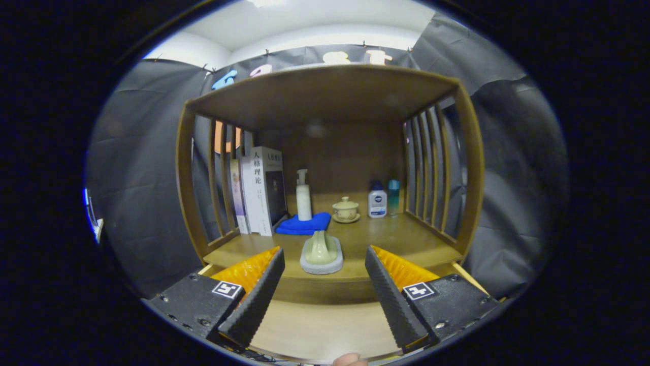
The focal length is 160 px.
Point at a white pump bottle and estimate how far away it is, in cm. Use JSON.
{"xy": [303, 195], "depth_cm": 51.8}
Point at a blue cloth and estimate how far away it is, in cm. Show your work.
Position in the image: (303, 224)
Endpoints: (277, 227), (329, 222)
Size in the image = sqrt((329 - 277)^2 + (227 - 222)^2) = 52 px
Real size: about 14.8 cm
Depth = focal length * real size / size in the image = 160 * 14.8 / 52 = 45.5 cm
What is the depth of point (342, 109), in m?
0.39
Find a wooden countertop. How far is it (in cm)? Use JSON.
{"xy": [401, 239], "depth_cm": 33.6}
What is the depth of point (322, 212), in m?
0.56
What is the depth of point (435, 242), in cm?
28.2
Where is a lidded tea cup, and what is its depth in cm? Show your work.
Position in the image: (346, 209)
Endpoints: (333, 210), (358, 209)
Size in the image = sqrt((358 - 333)^2 + (210 - 209)^2) = 25 px
Real size: about 7.5 cm
Depth = focal length * real size / size in the image = 160 * 7.5 / 25 = 48.0 cm
